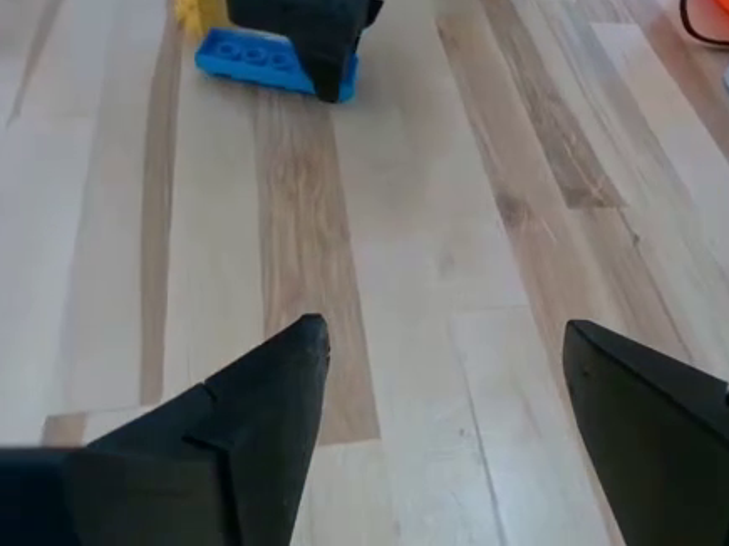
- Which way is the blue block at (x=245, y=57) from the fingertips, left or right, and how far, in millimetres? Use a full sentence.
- Compared with the fingertips, the blue block at (x=245, y=57) sits off to the side by 102 millimetres left.
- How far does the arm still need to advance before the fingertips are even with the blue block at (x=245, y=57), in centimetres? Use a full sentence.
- Ignoring sideways offset, the blue block at (x=245, y=57) is ahead of the fingertips along the gripper's axis by 25.4 centimetres.
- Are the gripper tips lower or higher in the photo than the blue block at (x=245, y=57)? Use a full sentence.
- The gripper tips are lower in the photo.
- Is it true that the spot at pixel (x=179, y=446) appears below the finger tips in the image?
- Yes.
